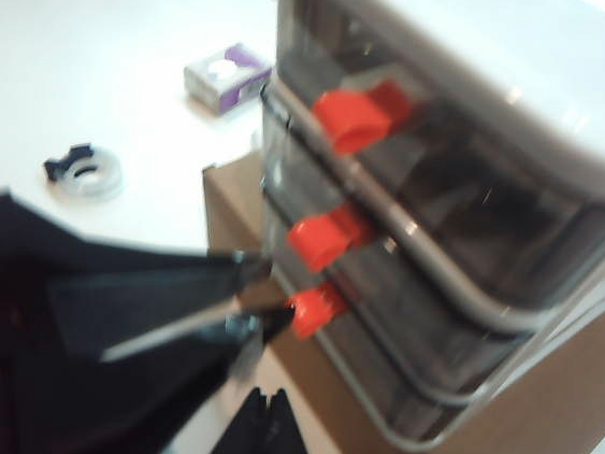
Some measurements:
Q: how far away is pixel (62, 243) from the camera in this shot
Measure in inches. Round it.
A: ~6in
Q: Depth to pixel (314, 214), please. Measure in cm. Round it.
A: ~19cm
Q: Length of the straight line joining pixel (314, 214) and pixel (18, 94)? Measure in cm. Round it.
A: ~41cm
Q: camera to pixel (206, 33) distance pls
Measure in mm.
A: ~569mm
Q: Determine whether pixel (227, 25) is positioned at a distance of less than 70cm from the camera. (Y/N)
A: Y
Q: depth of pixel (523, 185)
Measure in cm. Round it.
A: ~11cm
